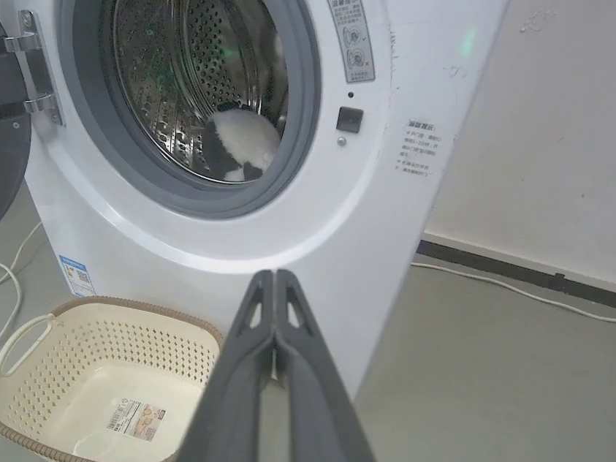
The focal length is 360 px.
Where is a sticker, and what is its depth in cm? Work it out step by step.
Location: (136, 421)
Opposite edges: (115, 412), (158, 426)
Size in pixels = √((158 − 115)² + (426 − 412)²) = 45 px
Real size ≈ 7.8 cm
Distance from the camera = focal length × real size ÷ size in pixels = 360 × 7.8 ÷ 45 = 62.4 cm
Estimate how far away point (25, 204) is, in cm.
108.9
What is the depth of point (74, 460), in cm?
40.7
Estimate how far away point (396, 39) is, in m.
0.275
